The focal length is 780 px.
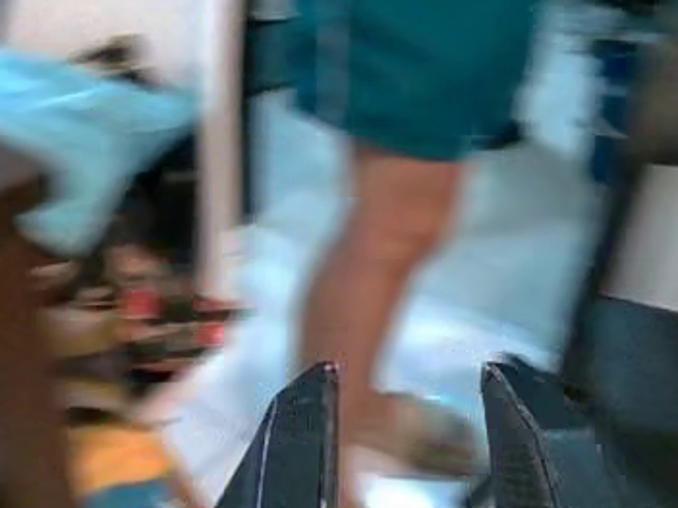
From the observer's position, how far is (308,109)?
33.97 inches

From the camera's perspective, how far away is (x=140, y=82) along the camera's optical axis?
0.783 meters

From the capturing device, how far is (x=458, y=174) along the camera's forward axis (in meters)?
0.858

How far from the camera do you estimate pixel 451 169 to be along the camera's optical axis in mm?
849

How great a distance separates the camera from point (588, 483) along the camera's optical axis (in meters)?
0.079

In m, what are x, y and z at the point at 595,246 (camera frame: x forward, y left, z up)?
(0.859, -0.281, 0.007)

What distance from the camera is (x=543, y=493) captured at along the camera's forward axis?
7.9 cm

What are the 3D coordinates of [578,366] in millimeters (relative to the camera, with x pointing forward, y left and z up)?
(846, -260, -122)

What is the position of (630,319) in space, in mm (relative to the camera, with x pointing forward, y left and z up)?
(926, -346, -79)

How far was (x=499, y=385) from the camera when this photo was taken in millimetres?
97

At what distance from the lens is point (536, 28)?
785 millimetres

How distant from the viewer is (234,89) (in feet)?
2.399
